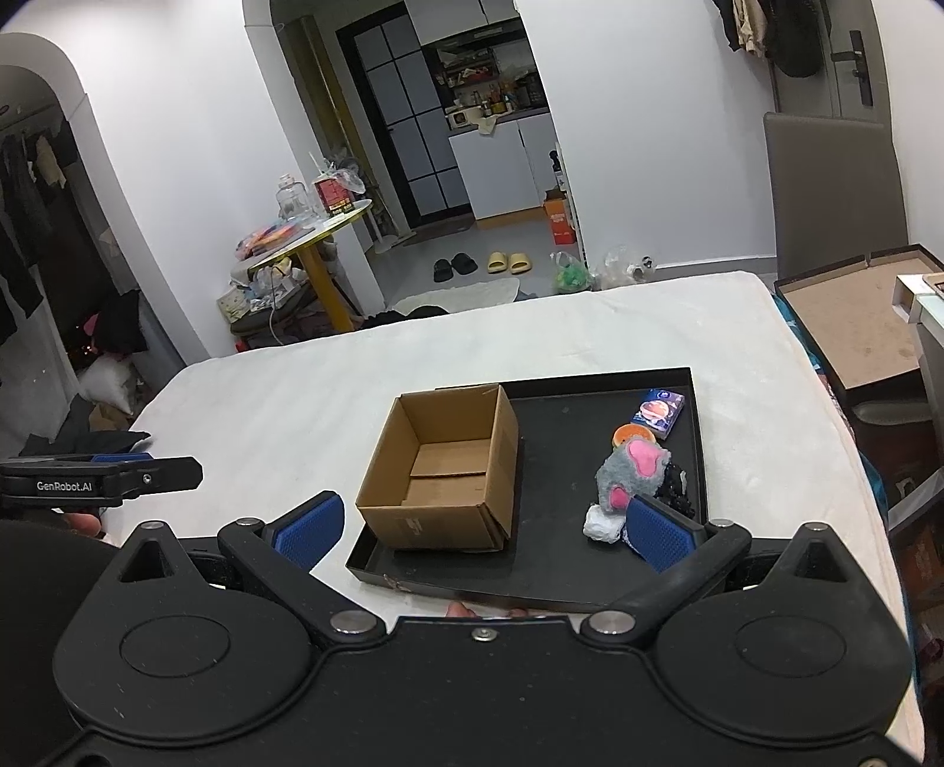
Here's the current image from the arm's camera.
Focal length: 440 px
the cardboard box at <437, 485> width, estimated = 16.2 cm.
the black tray at <568, 419> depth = 56.5 cm.
the cardboard box at <437, 485> to the black tray at <568, 419> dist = 18.8 cm.
